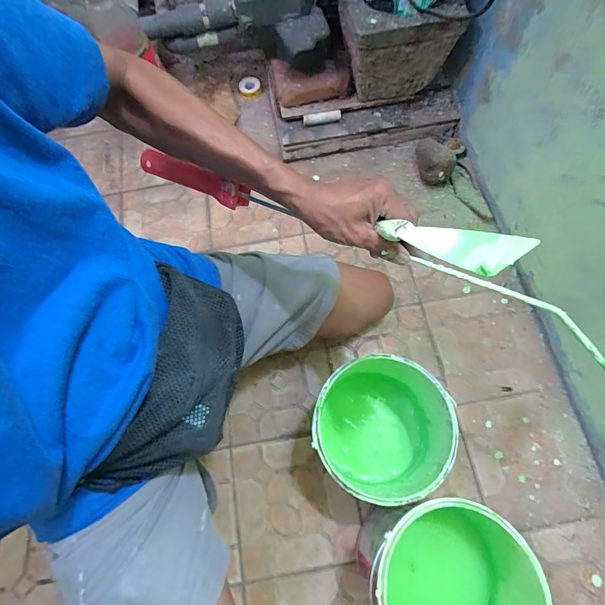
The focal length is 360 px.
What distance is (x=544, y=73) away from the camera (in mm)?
556

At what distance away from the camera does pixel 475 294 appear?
704 millimetres

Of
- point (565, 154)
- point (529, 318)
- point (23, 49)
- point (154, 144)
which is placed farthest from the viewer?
point (529, 318)

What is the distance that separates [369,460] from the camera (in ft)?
1.925

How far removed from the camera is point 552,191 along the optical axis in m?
0.585

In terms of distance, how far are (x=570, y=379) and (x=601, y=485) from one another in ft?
0.558

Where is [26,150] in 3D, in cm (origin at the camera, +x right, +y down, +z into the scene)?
(-18.1, -10.0, 23.5)

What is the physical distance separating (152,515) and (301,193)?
36.8 centimetres

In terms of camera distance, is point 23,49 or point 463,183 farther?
point 463,183

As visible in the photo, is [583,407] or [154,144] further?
[583,407]

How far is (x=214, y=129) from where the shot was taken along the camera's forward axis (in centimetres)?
34.3

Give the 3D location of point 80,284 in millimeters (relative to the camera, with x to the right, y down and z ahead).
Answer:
(-175, -14, 283)

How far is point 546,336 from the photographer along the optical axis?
2.199 ft

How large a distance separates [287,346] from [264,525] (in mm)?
302

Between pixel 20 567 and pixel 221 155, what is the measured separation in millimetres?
719

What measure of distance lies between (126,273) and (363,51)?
64.3 cm

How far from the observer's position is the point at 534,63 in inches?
22.79

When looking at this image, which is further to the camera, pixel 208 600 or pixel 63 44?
pixel 208 600

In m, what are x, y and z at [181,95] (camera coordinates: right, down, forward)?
(-0.115, -0.197, 0.342)

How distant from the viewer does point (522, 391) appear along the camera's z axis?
63.7 cm

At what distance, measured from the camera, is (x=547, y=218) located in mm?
611

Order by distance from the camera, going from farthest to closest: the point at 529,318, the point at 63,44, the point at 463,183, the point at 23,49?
the point at 463,183, the point at 529,318, the point at 63,44, the point at 23,49

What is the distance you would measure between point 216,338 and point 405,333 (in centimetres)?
44.1
